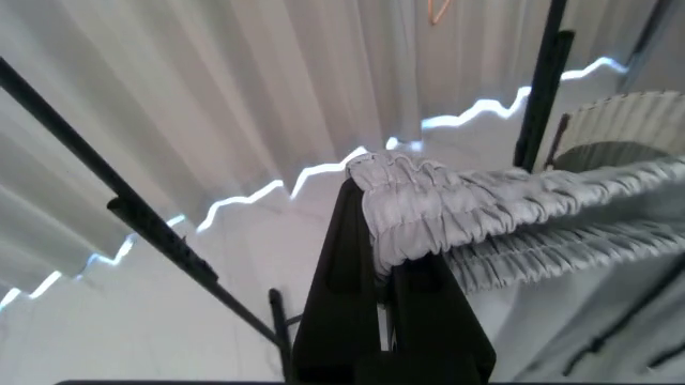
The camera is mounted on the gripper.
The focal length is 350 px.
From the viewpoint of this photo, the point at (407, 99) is 1.36 m away.
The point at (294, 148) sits 1.42 m from the camera.
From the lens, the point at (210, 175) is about 1.39 m away.
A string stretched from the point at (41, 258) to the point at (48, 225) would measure 0.16 m.
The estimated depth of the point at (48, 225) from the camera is 1.27 m.
